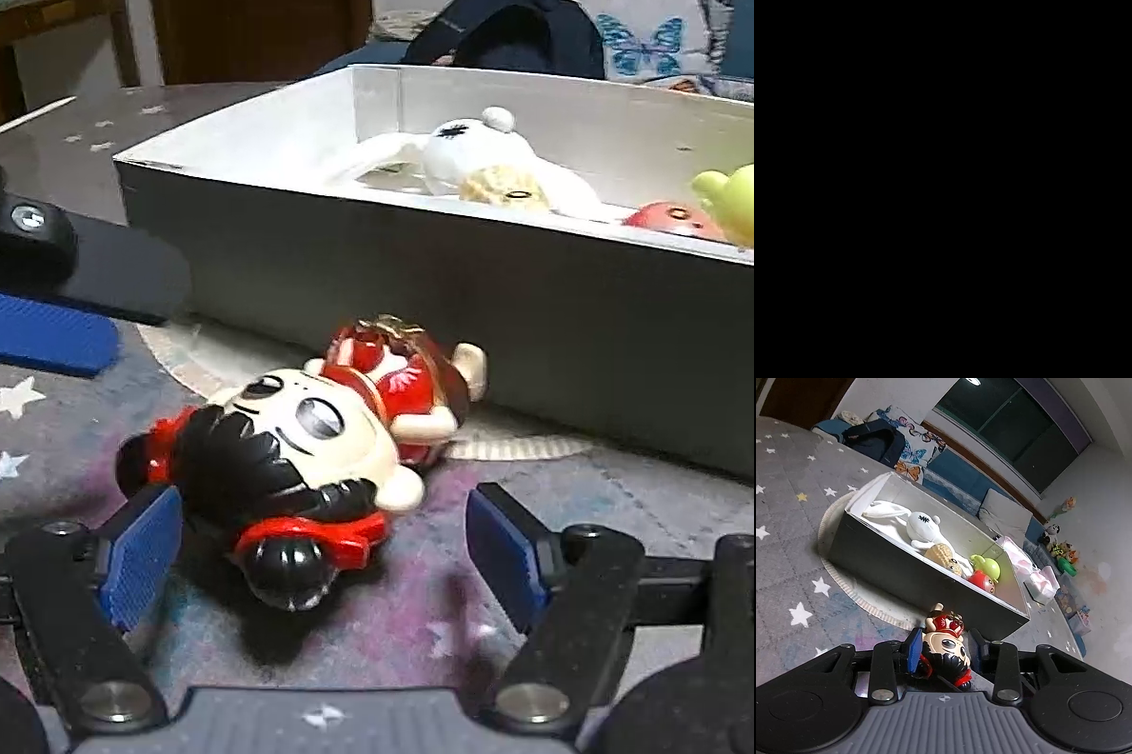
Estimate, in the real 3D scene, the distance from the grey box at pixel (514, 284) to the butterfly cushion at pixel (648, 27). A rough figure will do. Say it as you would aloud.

One hundred fifty-five centimetres.

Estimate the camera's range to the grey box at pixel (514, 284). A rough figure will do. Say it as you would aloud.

Twenty centimetres.

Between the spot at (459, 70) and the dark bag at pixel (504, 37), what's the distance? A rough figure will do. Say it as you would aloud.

One hundred three centimetres.

